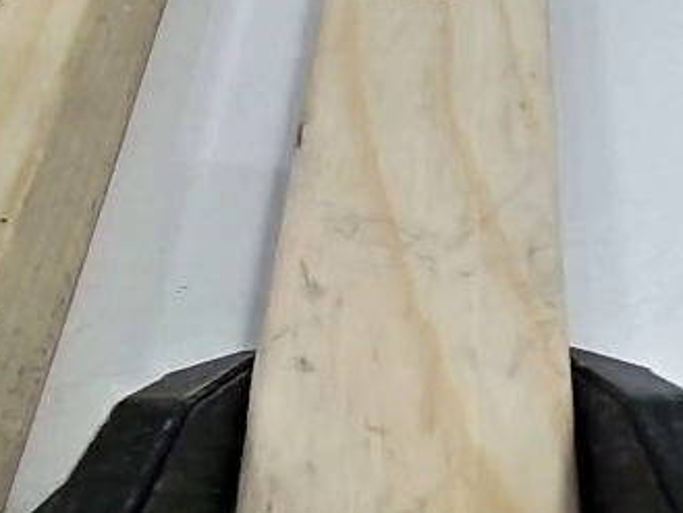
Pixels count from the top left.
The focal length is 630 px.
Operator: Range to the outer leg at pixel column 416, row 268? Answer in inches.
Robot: That's 3.2 in.
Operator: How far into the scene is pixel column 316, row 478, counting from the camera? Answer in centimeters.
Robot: Pixel column 316, row 478 sits about 7.0 cm away.
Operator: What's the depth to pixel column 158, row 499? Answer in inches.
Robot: Pixel column 158, row 499 sits about 2.5 in away.
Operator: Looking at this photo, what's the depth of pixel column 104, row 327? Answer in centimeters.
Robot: That's 10.5 cm.
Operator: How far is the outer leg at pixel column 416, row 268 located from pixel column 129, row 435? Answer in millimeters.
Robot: About 39 mm, straight-line.
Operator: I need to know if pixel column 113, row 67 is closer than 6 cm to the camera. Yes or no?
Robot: No
